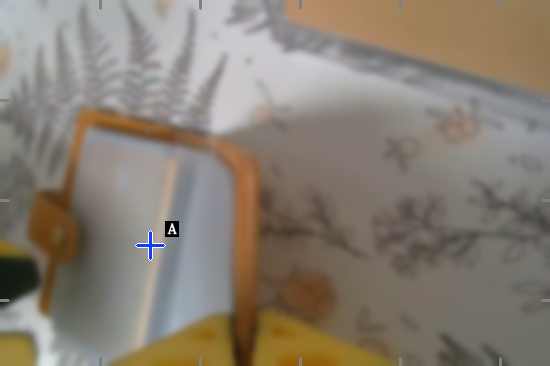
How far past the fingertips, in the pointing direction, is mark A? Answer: It's 4.9 cm.
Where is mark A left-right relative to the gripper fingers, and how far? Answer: 3.2 cm to the left.
